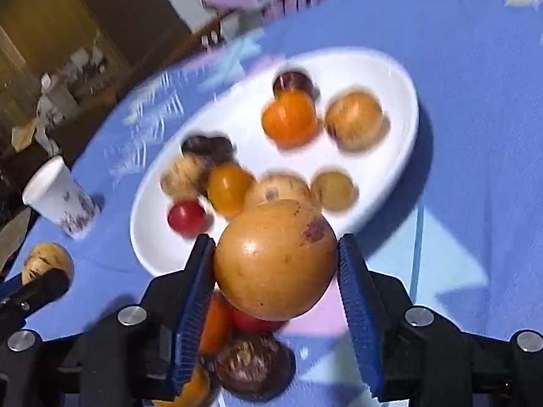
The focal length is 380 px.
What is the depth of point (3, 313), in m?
0.164
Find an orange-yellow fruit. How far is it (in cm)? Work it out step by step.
Pixel: (276, 252)
Endpoints: (214, 260), (336, 260)
Size in the image = 336 - 214 = 122 px
Actual size ~ 3.7 cm
Distance from the camera = focal length * actual size / size in the image = 380 * 3.7 / 122 = 11.5 cm
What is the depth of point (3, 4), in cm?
120.1
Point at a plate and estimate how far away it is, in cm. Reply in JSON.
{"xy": [335, 70], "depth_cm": 35.4}
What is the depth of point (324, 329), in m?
0.197
